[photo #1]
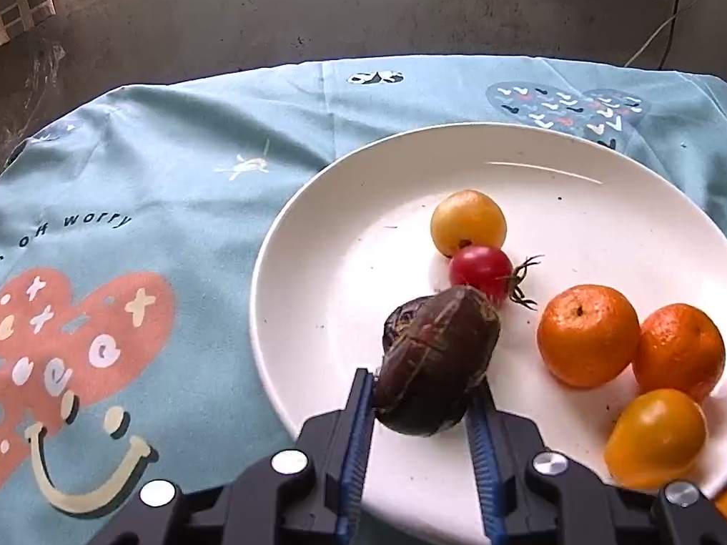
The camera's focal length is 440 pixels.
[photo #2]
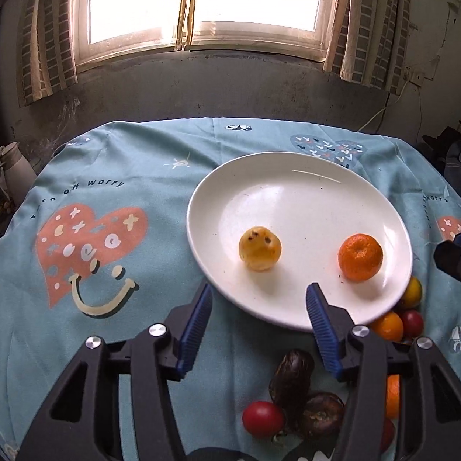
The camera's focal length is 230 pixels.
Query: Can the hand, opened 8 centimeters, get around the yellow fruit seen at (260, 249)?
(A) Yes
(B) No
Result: A
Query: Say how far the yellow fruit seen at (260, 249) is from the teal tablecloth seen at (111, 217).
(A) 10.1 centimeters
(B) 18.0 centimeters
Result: B
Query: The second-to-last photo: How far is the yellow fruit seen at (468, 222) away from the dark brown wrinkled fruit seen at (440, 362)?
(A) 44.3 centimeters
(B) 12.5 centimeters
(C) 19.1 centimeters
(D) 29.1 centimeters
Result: B
